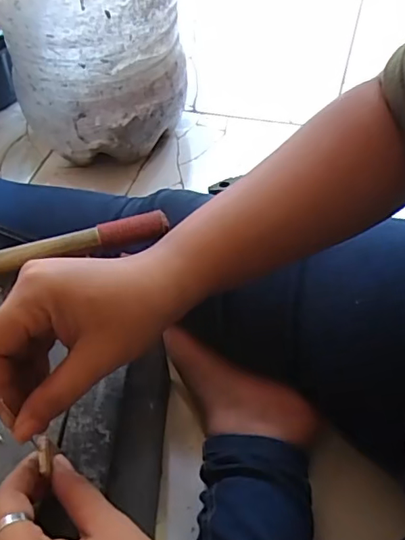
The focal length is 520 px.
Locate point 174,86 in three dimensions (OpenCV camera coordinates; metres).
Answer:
(-0.039, -0.253, 0.698)

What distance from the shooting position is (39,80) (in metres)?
0.623

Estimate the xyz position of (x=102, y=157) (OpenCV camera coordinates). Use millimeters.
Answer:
(-143, -162, 722)

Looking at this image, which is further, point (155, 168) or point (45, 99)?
point (155, 168)

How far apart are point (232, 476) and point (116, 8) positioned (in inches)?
18.84

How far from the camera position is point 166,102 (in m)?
0.684

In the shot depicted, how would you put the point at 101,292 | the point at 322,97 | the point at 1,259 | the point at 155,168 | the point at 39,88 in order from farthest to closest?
the point at 322,97
the point at 155,168
the point at 39,88
the point at 1,259
the point at 101,292

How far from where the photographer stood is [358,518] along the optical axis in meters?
0.451

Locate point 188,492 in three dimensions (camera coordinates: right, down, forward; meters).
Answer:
(-0.014, 0.202, 0.483)

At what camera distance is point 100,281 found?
0.250 m

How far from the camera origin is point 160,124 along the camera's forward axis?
0.697 meters

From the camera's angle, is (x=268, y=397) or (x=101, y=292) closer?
(x=101, y=292)

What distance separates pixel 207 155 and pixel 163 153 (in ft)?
0.216

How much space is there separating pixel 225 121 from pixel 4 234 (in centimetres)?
38.4

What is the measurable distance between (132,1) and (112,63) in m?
0.076

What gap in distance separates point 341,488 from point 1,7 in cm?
59.2

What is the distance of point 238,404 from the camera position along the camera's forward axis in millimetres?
470

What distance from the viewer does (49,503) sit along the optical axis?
271 mm

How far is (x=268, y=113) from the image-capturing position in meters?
2.372

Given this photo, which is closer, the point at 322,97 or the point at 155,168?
the point at 155,168

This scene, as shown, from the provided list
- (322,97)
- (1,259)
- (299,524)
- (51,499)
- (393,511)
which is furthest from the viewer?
(322,97)

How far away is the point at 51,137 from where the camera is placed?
2.293 ft

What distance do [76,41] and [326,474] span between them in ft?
1.678
